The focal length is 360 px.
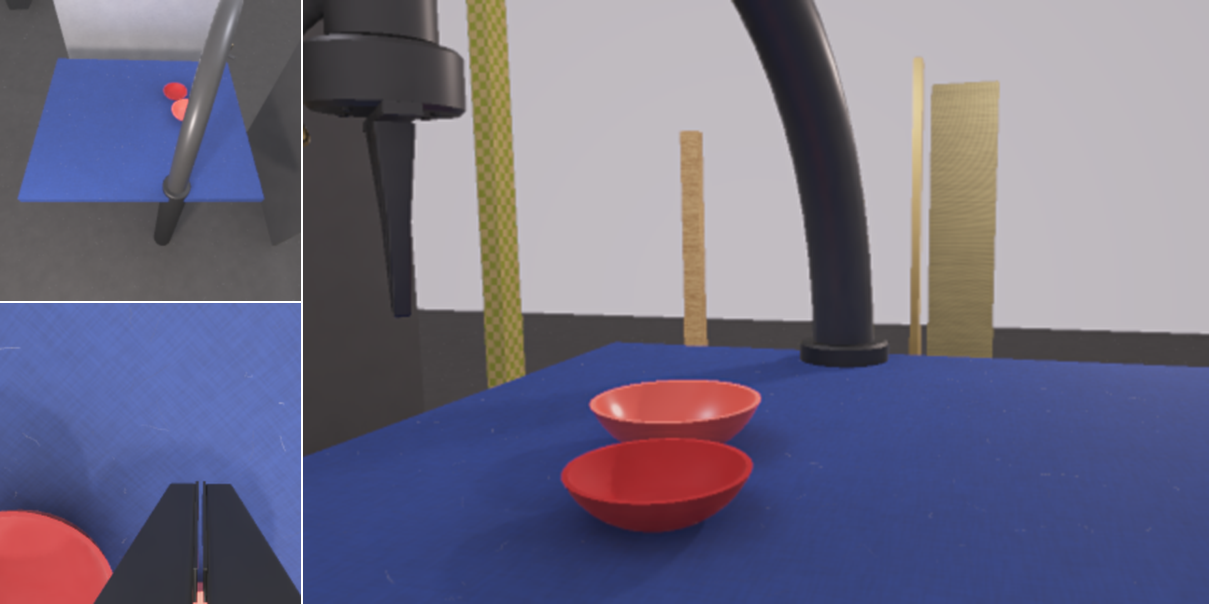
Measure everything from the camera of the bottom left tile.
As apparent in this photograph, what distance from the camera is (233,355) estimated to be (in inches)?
6.72

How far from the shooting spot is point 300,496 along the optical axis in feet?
0.658

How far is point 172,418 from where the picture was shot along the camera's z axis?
0.617ft

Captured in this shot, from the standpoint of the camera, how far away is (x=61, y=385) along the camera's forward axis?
0.187 m

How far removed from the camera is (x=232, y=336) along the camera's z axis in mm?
167

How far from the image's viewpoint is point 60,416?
194 millimetres

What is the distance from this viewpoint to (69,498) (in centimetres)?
21.6

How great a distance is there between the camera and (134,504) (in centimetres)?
21.3
